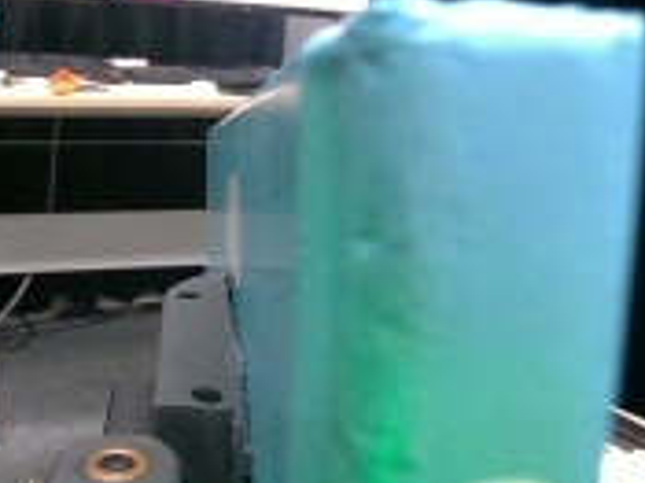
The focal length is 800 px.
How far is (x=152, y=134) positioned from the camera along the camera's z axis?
6.467 ft

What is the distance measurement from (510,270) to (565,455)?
12 mm

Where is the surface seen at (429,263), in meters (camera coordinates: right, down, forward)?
(0.006, 0.001, 0.047)

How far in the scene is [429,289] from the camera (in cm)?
4.7

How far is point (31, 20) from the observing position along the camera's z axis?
177.7 centimetres

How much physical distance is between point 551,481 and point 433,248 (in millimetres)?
16

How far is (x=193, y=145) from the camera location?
2.03m

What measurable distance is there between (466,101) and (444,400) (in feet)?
0.06

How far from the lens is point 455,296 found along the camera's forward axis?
0.155ft

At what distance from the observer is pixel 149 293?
95.48 inches

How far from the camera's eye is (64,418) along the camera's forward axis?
171.9cm

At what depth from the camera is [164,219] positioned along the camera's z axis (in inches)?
80.69

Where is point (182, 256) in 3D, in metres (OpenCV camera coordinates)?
(-0.375, 0.040, 2.109)

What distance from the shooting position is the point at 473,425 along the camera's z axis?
0.05 metres

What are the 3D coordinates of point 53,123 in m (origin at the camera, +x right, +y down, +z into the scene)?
(-0.633, -0.279, 1.841)
